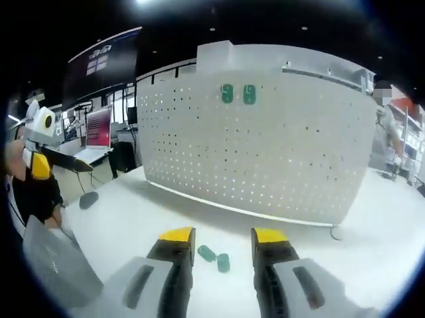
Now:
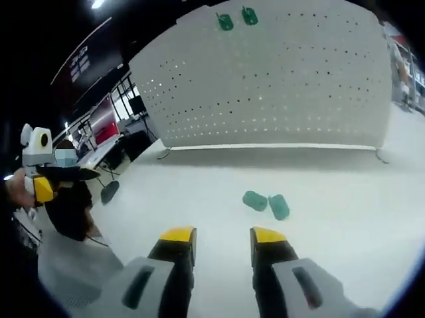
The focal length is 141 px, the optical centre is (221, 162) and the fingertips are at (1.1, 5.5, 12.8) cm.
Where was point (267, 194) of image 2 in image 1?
[216, 252]
